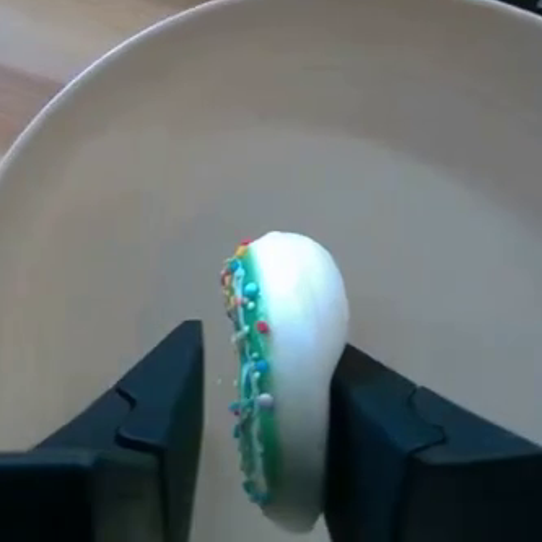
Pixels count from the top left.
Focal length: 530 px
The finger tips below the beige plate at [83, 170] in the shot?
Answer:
yes
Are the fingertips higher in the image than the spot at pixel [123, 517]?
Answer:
yes
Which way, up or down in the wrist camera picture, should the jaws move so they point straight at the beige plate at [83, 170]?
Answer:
up
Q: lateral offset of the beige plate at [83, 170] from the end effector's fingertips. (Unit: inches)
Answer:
left by 1.7 inches
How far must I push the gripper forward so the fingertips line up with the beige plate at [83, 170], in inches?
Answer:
about 2.0 inches
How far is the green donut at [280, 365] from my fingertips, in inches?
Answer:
about 1.2 inches
